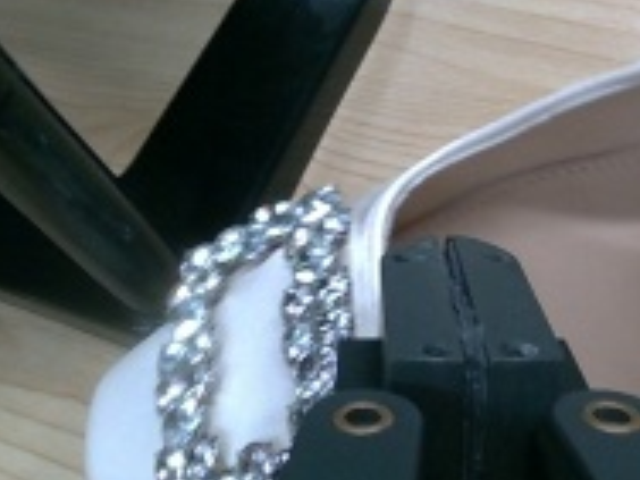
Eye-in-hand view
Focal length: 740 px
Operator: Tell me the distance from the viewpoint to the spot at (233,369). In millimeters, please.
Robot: Maybe 104 millimeters.
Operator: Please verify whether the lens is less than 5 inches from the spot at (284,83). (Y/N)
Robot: N.
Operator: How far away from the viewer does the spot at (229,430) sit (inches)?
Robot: Somewhere near 3.8 inches.
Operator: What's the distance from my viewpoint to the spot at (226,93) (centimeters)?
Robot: Approximately 19.6 centimeters.
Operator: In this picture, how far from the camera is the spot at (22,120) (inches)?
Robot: 4.6 inches from the camera.
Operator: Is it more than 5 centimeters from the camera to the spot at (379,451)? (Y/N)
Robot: Y.
